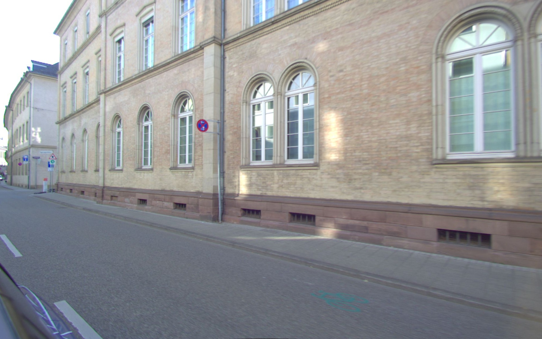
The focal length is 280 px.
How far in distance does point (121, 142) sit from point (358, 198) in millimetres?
12564

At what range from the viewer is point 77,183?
19.7m

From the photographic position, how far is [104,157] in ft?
49.6

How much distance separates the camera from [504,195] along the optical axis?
16.0ft

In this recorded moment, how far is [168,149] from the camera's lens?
11.1 m

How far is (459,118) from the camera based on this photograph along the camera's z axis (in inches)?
231

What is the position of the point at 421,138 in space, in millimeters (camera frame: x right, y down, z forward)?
(3121, -592, 5703)

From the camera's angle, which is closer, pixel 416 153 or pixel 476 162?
pixel 476 162

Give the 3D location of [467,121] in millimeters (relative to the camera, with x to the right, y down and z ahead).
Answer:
(4128, -943, 5781)

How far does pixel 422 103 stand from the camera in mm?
5690

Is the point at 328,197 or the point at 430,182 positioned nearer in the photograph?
the point at 430,182

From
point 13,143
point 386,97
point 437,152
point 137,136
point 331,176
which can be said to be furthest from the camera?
point 13,143

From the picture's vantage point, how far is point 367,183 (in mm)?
6370

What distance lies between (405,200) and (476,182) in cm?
125

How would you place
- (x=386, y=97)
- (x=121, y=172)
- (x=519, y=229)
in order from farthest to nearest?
(x=121, y=172) → (x=386, y=97) → (x=519, y=229)

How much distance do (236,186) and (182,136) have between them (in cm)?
344

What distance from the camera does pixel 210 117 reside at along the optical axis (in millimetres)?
9205

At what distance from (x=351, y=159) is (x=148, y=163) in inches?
371

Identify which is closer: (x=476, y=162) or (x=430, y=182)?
(x=476, y=162)

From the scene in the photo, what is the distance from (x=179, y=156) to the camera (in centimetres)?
1110

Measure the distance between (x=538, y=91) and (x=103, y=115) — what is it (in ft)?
55.7

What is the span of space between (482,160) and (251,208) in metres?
5.71

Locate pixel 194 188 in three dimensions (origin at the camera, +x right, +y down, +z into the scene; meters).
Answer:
(-2.59, 0.69, 10.04)
